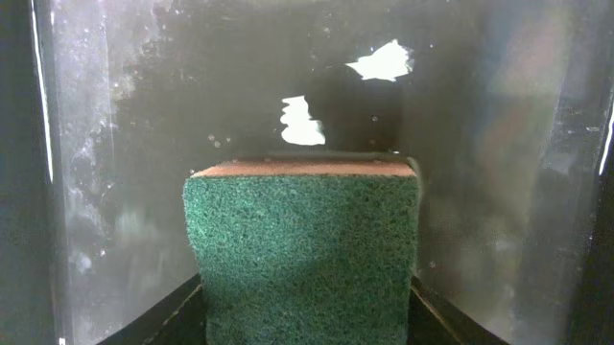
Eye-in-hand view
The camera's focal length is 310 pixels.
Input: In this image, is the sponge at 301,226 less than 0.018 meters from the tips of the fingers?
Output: No
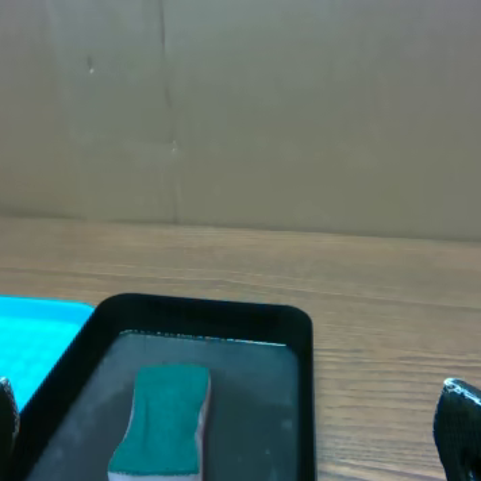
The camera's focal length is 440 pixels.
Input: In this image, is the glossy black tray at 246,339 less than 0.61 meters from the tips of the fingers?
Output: Yes
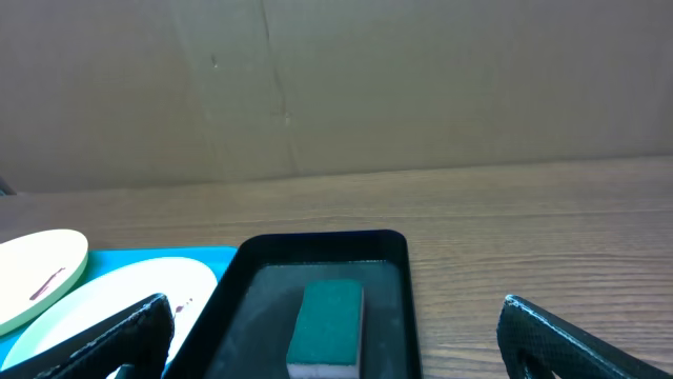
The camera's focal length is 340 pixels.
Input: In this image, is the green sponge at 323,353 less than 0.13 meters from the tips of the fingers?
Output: No
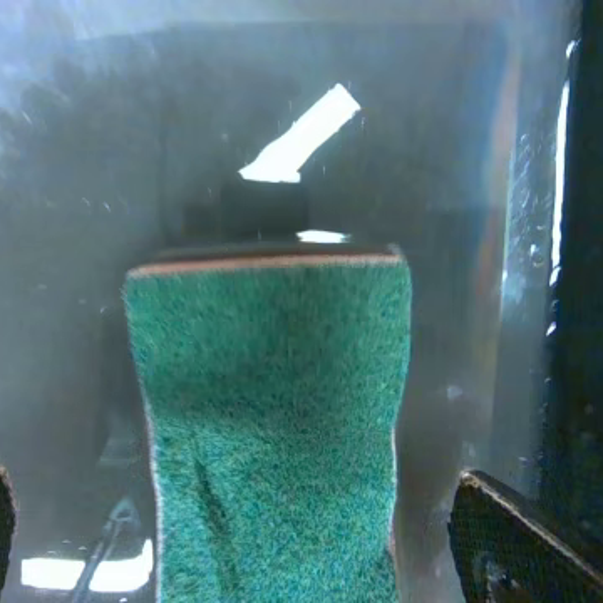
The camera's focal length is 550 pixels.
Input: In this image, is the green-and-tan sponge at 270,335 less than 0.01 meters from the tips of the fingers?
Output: No
